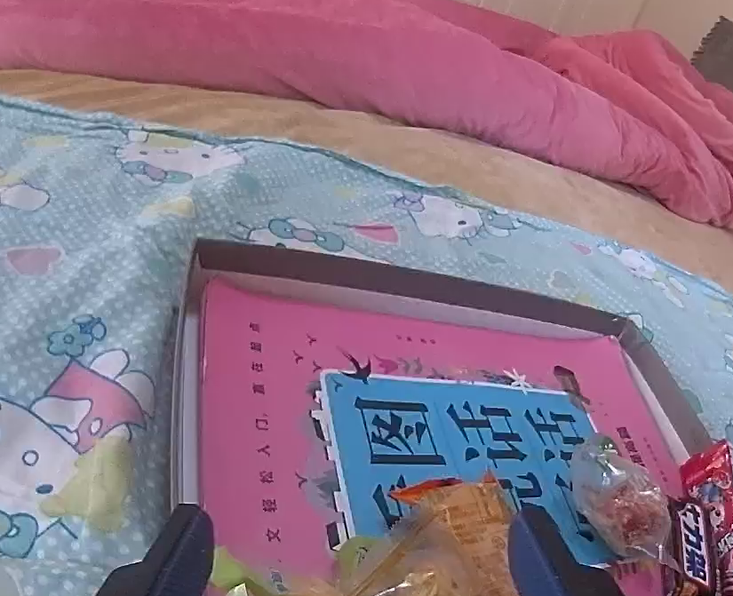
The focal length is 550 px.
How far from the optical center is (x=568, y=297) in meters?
0.419

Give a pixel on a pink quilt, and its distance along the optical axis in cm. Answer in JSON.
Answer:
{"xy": [289, 39], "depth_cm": 53.9}

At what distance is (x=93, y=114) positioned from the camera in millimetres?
392

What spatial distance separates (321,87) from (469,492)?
481 millimetres

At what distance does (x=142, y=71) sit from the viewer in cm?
48.1

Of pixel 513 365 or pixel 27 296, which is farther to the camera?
pixel 513 365

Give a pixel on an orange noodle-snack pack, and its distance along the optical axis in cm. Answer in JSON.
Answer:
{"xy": [458, 568], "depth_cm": 15.1}

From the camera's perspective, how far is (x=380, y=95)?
597 mm

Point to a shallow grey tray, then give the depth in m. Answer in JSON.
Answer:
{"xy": [404, 283], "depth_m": 0.312}

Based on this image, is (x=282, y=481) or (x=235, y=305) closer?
(x=282, y=481)

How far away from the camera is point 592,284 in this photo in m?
0.449

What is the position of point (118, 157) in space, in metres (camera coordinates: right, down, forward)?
(-0.176, -0.105, 0.358)

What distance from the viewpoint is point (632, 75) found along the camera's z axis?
96.2 centimetres

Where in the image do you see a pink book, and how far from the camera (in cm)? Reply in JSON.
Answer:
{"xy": [271, 403], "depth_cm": 23.6}

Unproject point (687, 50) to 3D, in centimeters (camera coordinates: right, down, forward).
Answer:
(152.6, -125.5, 213.6)

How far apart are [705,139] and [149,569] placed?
45.51 inches

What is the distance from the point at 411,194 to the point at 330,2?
37.9 cm

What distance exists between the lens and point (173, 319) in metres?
0.245

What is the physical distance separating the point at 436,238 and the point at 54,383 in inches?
11.71

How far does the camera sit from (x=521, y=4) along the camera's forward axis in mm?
2442

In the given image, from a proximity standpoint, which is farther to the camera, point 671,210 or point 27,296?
point 671,210

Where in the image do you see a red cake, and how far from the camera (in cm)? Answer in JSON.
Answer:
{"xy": [622, 501], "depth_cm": 22.3}
